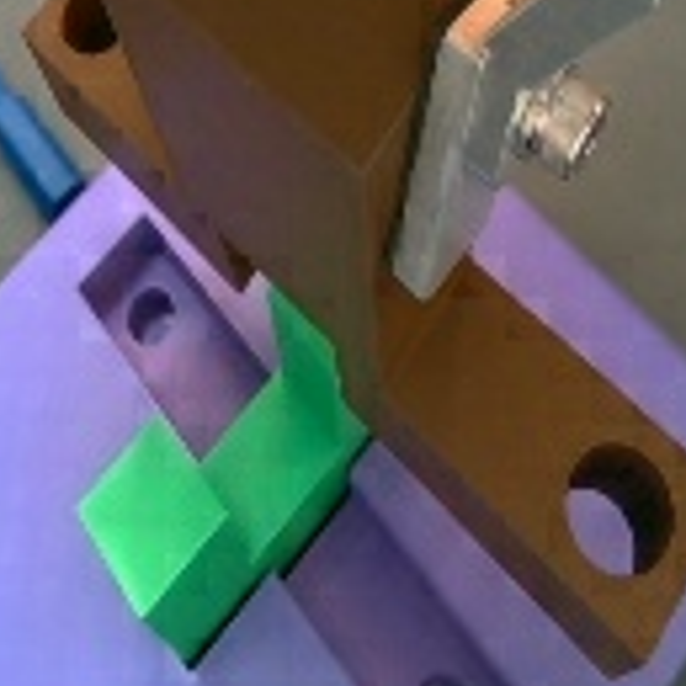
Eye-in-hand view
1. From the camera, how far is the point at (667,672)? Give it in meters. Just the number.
0.259
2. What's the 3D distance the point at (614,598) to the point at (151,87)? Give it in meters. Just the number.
0.125
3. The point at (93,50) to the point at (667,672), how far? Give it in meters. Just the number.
0.219
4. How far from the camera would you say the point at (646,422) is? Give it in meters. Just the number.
0.191
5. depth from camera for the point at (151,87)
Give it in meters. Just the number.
0.173
